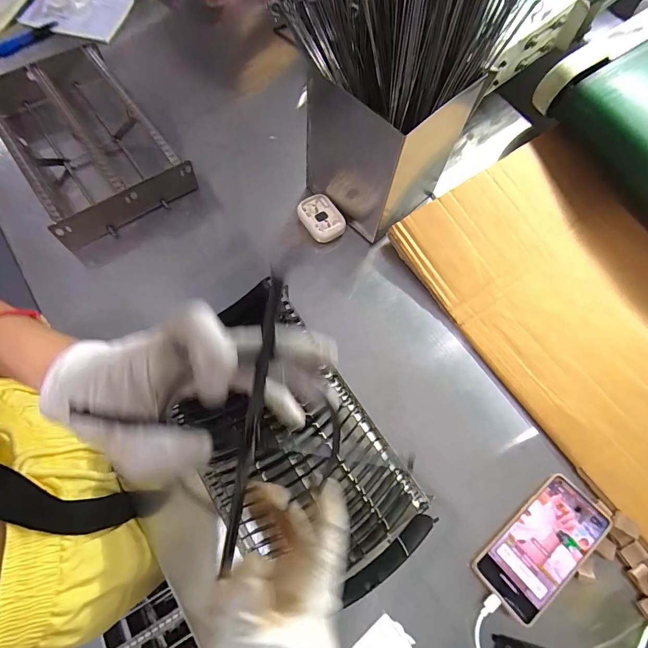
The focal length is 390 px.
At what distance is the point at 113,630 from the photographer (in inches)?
26.61

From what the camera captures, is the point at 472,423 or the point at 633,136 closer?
the point at 472,423

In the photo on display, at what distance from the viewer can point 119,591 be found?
0.388m

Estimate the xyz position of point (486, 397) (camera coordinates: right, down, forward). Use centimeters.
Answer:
(21.6, 9.8, 51.6)

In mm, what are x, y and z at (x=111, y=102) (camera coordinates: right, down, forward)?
(-359, -373, 656)

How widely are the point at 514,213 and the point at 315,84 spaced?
1.149 feet

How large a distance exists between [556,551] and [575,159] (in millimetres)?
565

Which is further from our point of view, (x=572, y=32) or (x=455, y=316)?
(x=572, y=32)

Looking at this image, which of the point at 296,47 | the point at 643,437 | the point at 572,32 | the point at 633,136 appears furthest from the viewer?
the point at 296,47

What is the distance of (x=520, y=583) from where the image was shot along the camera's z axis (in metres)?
0.428

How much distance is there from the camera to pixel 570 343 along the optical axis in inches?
21.54

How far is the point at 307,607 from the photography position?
19.7 centimetres

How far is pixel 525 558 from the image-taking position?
0.441 metres

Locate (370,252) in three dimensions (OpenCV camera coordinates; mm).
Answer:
(73, -112, 607)

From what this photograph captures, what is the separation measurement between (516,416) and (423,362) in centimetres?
13.6

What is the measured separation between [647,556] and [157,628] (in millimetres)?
734

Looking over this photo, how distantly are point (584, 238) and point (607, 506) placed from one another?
38.5 centimetres

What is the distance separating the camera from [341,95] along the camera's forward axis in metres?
0.466

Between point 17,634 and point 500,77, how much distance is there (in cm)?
92.2

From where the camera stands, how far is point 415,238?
0.566 metres

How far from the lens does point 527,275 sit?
22.62 inches

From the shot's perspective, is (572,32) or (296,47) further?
(296,47)

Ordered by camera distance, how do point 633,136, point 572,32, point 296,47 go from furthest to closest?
point 296,47
point 572,32
point 633,136
